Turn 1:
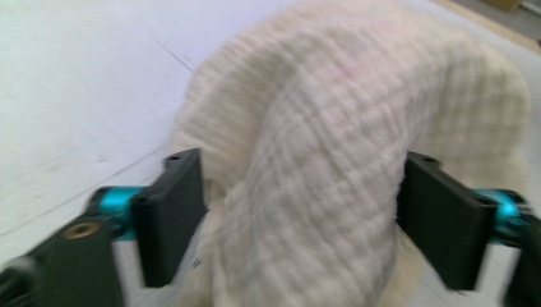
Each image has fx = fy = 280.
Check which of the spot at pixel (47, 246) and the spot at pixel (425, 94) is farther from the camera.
the spot at pixel (425, 94)

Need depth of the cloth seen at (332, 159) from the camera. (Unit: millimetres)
about 72 millimetres

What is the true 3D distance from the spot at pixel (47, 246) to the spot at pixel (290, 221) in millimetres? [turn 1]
about 54 millimetres

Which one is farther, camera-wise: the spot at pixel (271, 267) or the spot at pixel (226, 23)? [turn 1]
the spot at pixel (226, 23)

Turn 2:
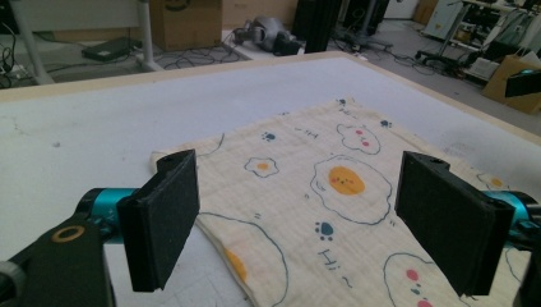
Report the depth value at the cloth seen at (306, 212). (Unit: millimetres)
about 219 millimetres

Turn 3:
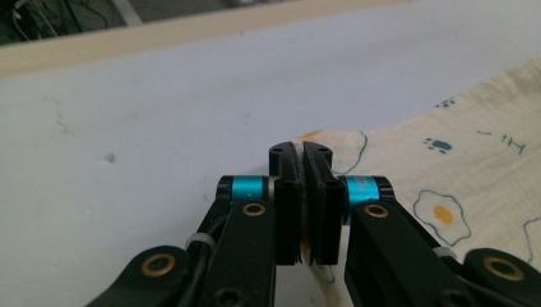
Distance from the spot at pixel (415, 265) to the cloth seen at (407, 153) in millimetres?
about 136 millimetres

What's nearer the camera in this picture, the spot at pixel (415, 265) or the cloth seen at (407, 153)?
the spot at pixel (415, 265)

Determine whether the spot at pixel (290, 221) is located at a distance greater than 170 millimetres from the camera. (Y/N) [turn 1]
N

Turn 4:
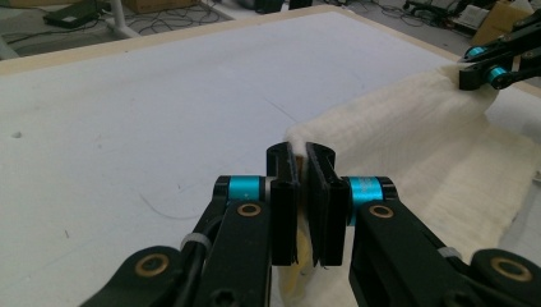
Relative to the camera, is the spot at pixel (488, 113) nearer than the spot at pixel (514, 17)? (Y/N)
Y

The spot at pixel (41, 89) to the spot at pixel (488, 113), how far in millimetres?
about 468 millimetres

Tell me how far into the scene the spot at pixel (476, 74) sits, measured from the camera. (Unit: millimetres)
about 244 millimetres

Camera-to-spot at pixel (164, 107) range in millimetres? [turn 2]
about 311 millimetres

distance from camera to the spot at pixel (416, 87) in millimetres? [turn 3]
about 216 millimetres

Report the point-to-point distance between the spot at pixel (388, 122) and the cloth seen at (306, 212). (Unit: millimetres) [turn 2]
about 216 millimetres

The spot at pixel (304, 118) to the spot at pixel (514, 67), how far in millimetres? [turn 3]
about 208 millimetres

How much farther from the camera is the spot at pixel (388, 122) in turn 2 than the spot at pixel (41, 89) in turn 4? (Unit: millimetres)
125 millimetres

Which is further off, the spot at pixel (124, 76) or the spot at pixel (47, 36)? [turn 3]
the spot at pixel (47, 36)

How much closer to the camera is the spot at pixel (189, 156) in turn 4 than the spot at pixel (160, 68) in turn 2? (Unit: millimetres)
1555 millimetres

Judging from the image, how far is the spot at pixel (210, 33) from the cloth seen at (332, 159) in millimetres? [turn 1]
about 186 millimetres

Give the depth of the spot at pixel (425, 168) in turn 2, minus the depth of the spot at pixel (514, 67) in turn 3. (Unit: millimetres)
-157 millimetres

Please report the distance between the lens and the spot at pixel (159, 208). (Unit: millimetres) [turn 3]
about 139 millimetres

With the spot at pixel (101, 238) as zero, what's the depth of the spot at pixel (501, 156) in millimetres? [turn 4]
about 109 millimetres

